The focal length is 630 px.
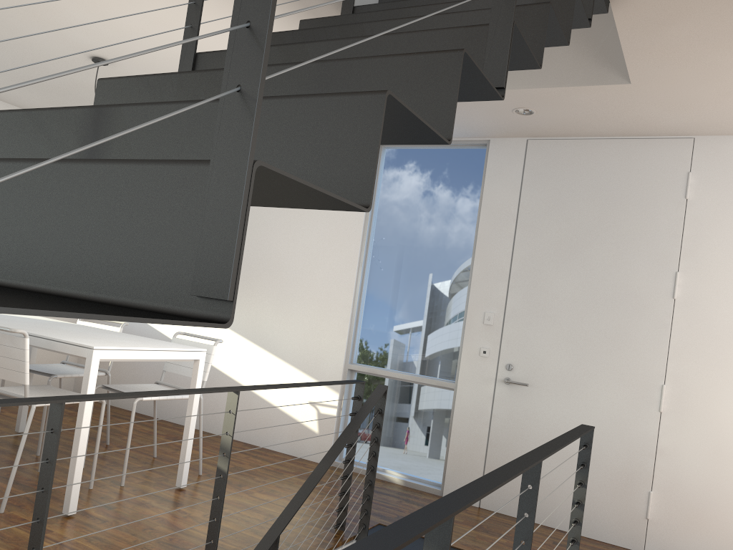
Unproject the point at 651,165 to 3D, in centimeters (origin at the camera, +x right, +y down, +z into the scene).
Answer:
(155, -68, 344)

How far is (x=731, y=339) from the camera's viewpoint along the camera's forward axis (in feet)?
10.5

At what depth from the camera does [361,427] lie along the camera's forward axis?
4216 millimetres

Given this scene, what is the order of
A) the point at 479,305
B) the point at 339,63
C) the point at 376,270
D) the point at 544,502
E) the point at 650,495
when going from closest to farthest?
the point at 339,63 → the point at 650,495 → the point at 544,502 → the point at 479,305 → the point at 376,270

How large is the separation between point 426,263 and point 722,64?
2.01 metres

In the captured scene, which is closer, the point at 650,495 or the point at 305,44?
the point at 305,44

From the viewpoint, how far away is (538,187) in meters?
3.71

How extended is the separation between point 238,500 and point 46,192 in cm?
273

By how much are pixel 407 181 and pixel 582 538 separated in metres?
2.37

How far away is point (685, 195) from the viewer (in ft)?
11.0

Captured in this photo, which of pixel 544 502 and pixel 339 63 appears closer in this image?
pixel 339 63

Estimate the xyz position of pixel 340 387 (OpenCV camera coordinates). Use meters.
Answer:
(-0.17, 0.63, 4.21)

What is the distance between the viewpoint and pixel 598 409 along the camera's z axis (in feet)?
11.3

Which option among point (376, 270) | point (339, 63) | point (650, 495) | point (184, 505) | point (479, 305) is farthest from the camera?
point (376, 270)

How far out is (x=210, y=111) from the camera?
1.00 meters

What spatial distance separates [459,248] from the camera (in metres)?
3.98

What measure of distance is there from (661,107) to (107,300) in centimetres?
301

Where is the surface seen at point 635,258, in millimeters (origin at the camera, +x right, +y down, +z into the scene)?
(1454, -181, 3432)

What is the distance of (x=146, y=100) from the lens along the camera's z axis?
4.67 feet

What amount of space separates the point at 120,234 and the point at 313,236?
373 centimetres

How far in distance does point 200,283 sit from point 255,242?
409cm

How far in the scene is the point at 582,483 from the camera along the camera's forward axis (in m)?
2.51

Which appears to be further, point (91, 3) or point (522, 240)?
point (522, 240)
